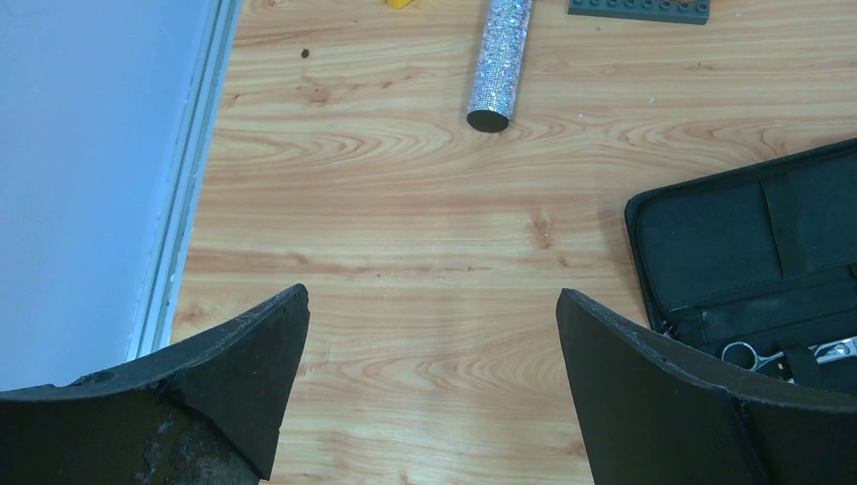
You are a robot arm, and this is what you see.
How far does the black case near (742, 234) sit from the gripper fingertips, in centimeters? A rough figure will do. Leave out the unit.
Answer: 29
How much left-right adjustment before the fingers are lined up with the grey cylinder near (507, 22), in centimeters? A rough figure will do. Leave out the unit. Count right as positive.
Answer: 6
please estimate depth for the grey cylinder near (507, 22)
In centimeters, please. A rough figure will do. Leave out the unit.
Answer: 39
